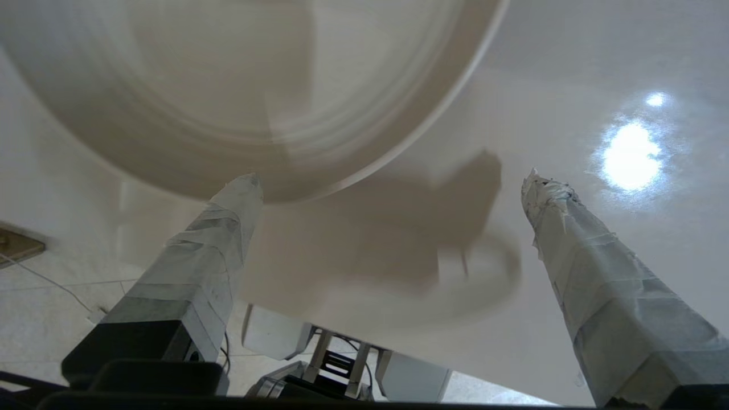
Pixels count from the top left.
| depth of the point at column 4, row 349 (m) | 1.41 |
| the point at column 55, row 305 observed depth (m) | 1.37 |
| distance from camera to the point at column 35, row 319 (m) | 1.38 |
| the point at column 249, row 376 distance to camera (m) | 1.29 |
